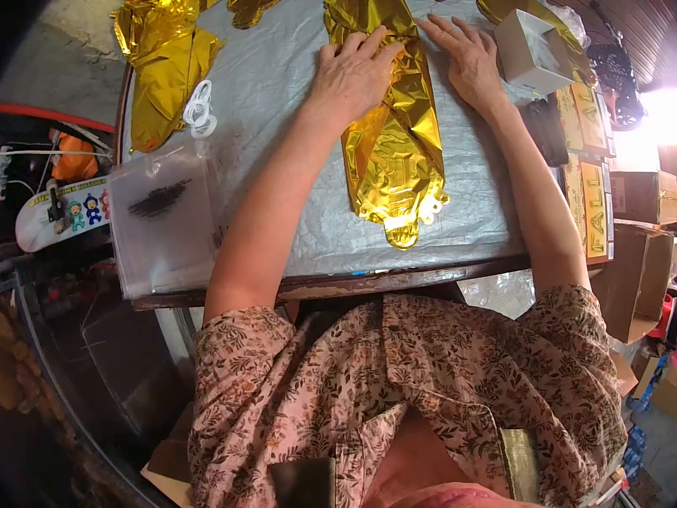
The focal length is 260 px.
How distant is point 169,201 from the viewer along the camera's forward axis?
31.8 centimetres

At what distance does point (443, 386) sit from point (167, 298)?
0.392 metres

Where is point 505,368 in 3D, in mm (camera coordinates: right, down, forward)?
(164, 116, 203)

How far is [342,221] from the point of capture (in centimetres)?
32.6

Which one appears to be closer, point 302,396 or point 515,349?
point 302,396

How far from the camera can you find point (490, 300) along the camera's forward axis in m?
1.108

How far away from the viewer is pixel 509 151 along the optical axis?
0.261 m

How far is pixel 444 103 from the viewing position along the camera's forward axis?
296 millimetres

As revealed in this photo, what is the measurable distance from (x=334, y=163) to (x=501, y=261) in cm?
26.7

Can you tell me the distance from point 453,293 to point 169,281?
1.659 feet

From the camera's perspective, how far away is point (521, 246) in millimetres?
319

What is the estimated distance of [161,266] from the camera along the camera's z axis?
1.078 feet

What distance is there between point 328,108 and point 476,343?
0.993 feet

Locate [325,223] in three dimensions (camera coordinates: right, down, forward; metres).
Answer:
(-0.016, -0.038, 0.326)

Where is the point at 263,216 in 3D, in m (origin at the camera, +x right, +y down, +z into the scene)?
(-0.075, -0.037, 0.251)

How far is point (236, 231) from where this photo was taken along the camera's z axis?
0.848 feet

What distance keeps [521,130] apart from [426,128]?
12.8cm

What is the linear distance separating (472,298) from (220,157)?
1.179 meters

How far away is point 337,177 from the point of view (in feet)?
1.040
